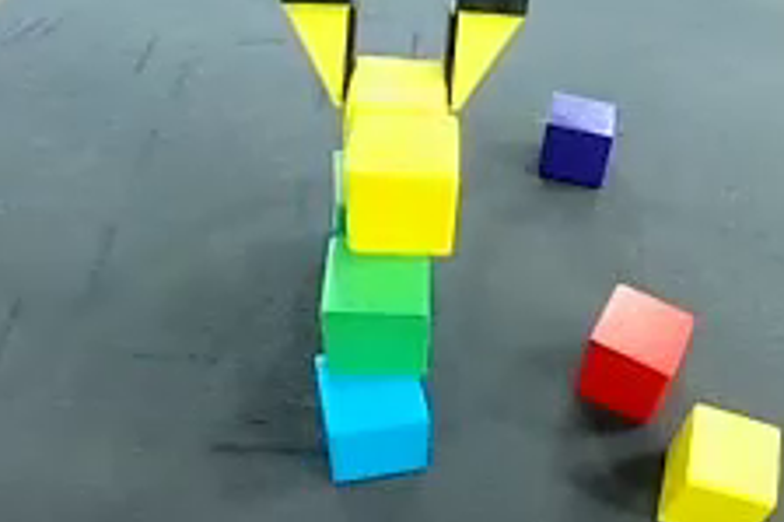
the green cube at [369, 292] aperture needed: 29 mm.
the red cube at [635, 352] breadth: 30 mm.
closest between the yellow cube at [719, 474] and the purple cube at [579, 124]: The yellow cube.
